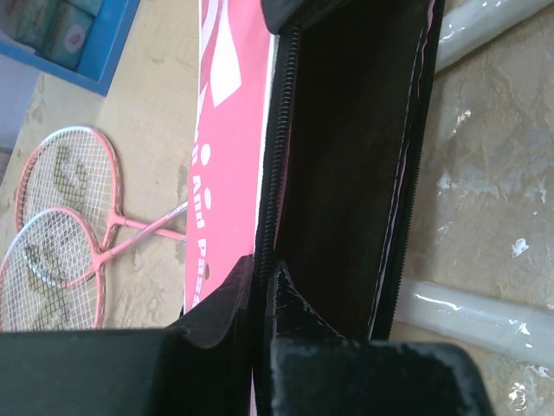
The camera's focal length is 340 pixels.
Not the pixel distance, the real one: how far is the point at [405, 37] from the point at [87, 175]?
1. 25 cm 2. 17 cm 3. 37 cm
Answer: 3.
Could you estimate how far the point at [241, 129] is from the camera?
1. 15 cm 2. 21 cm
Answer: 1.
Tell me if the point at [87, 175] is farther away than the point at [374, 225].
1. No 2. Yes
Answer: 2.
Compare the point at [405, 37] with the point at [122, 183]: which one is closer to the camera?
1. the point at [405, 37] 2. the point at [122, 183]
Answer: 1.
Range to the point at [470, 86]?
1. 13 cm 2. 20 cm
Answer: 2.
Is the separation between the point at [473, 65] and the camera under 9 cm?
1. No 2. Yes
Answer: 1.
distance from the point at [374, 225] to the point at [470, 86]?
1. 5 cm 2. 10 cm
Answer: 2.
